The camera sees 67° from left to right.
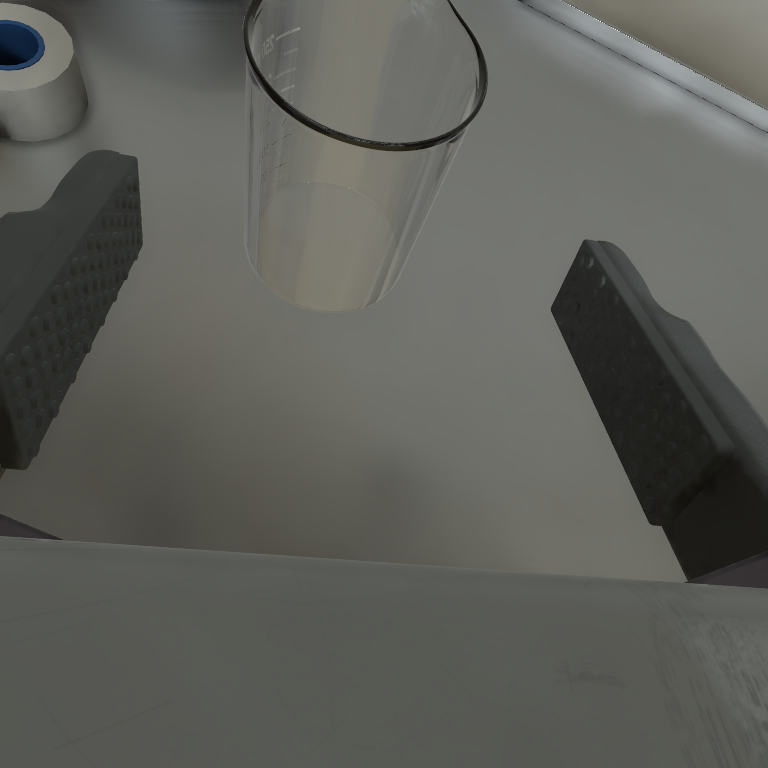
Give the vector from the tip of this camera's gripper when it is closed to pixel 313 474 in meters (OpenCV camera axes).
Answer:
(-0.022, 0.068, 0.070)

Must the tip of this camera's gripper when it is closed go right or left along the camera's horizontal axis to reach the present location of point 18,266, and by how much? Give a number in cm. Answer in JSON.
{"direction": "left", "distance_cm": 5.1}

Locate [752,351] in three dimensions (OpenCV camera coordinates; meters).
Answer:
(0.179, -0.016, 0.283)

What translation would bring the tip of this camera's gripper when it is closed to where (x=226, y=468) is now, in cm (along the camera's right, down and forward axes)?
(-5.2, 6.4, 6.4)

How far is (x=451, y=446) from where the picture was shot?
228 mm

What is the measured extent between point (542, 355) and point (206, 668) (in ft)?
0.76

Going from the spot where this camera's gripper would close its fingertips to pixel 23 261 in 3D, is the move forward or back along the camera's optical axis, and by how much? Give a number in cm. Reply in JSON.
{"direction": "back", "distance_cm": 5.3}

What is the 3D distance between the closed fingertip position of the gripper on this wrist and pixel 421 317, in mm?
108

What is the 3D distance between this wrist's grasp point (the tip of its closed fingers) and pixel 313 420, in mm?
94

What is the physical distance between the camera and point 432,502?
0.716ft

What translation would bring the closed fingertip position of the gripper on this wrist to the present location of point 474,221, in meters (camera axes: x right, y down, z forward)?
(0.047, -0.042, 0.132)

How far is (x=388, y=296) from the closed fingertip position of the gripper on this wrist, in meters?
0.11

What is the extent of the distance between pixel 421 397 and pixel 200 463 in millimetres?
88

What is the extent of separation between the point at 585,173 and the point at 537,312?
9.5cm

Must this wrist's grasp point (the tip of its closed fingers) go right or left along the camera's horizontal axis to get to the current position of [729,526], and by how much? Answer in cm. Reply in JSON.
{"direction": "right", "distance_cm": 5.9}

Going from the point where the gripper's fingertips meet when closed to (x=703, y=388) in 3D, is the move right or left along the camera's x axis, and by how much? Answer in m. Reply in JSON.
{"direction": "right", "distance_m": 0.061}

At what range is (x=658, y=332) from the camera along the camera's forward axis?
11.7 centimetres

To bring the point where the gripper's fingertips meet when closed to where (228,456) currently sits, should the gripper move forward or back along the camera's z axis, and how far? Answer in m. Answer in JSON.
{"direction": "forward", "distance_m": 0.065}

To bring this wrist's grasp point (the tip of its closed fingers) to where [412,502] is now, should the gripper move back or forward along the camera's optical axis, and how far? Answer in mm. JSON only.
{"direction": "forward", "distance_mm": 74}

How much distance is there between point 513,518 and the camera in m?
0.22
